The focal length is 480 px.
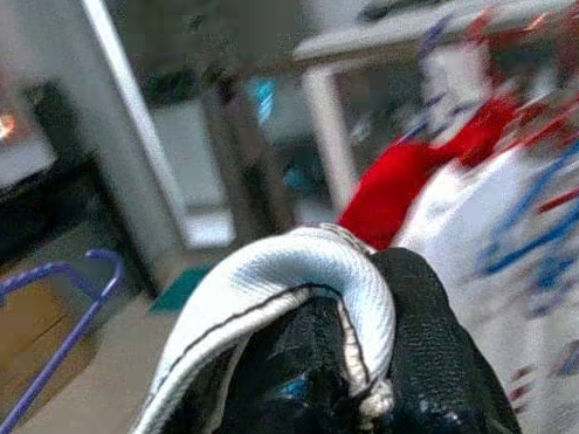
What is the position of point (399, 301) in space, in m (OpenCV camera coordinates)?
(0.017, 0.013, 0.069)

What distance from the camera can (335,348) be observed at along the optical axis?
62 mm

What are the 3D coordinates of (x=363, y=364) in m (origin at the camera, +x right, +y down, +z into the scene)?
(0.010, 0.020, 0.061)

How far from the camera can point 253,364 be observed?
0.211 feet

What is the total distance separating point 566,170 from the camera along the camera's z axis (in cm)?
29.4

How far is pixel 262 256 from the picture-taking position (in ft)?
0.229

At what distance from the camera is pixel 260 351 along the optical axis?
0.065m

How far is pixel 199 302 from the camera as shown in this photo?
72mm

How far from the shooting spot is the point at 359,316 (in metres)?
0.064

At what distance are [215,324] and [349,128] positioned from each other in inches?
41.81

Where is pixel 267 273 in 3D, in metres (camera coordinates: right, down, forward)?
(-0.003, 0.008, 0.069)

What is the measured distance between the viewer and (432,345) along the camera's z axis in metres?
0.061

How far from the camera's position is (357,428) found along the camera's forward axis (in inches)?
2.32
